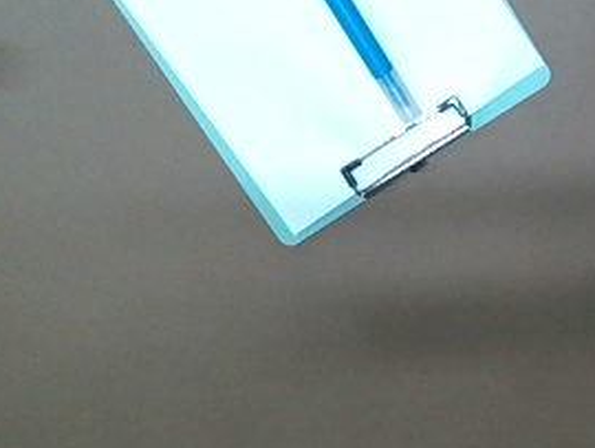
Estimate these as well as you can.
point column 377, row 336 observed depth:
621mm
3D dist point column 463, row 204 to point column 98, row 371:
295mm
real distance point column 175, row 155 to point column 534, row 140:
249mm
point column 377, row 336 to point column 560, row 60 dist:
235mm
